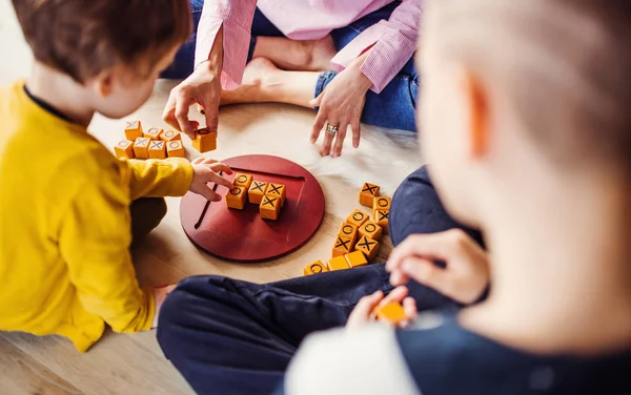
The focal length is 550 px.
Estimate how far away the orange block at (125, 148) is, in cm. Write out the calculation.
Edge pixels: (113, 149), (133, 149)
Real size ≈ 4.3 cm
Size in pixels = 133 − 113 = 20 px
Distance = focal length × real size ÷ size in pixels = 550 × 4.3 ÷ 20 = 118.2 cm
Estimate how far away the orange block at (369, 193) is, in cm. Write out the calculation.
Edge pixels: (373, 184), (365, 206)
Real size ≈ 5.1 cm
Size in pixels = √((373 − 365)² + (206 − 184)²) = 23 px
Distance = focal length × real size ÷ size in pixels = 550 × 5.1 ÷ 23 = 122.0 cm
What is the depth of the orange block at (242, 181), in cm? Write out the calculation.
Edge pixels: (234, 177), (252, 181)
Real size ≈ 3.8 cm
Size in pixels = √((252 − 234)² + (181 − 177)²) = 18 px
Distance = focal length × real size ÷ size in pixels = 550 × 3.8 ÷ 18 = 116.1 cm
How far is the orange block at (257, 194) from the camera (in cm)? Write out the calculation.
Edge pixels: (260, 181), (251, 203)
Real size ≈ 5.0 cm
Size in pixels = √((260 − 251)² + (203 − 181)²) = 24 px
Distance = focal length × real size ÷ size in pixels = 550 × 5.0 ÷ 24 = 114.6 cm
